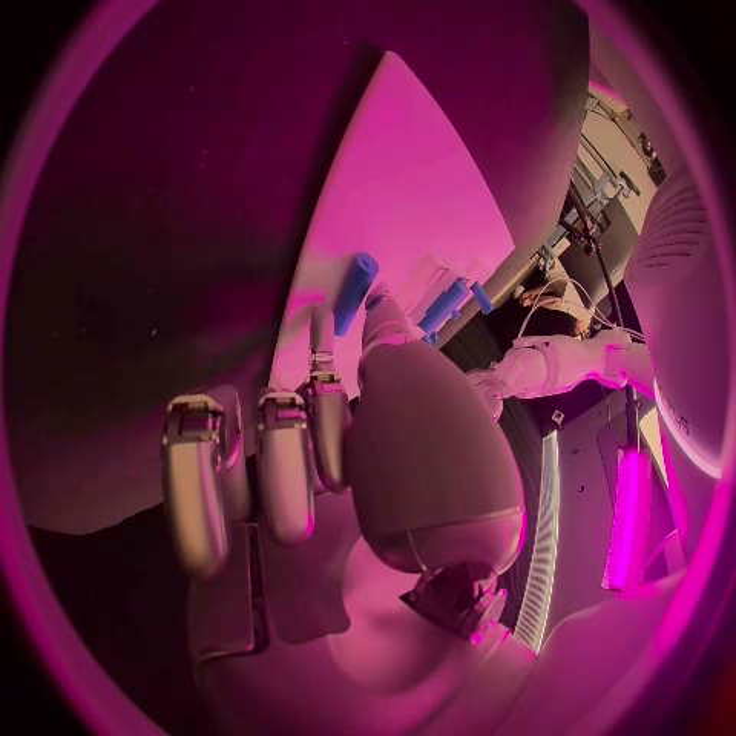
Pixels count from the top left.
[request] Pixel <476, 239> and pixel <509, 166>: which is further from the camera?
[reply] pixel <476, 239>
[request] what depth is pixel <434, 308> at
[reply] 20.0 centimeters
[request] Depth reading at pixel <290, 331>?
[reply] 12.8 centimeters
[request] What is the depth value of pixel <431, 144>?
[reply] 7.4 centimeters
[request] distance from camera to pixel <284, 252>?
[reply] 8.7 centimeters
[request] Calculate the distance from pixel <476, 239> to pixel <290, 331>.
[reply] 19.3 centimeters
